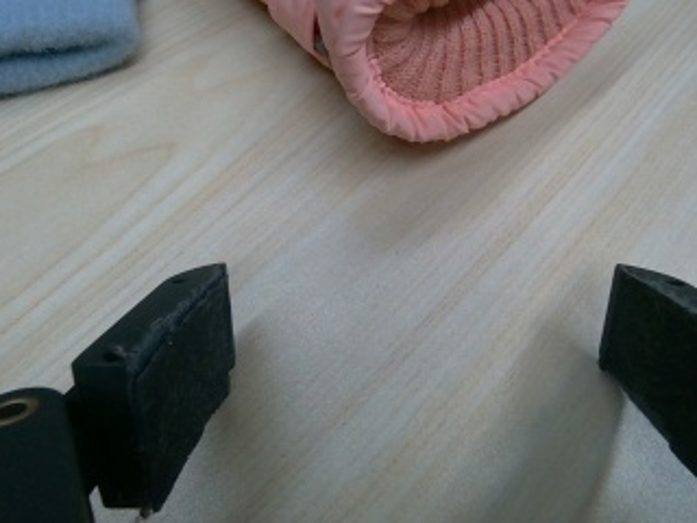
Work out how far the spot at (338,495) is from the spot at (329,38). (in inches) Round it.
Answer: 4 inches
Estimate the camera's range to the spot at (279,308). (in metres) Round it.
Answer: 0.11 metres
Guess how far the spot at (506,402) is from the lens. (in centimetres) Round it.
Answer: 10 centimetres
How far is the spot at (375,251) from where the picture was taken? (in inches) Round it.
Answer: 4 inches
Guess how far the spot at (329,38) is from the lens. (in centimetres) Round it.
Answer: 10 centimetres
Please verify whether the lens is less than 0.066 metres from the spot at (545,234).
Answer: no
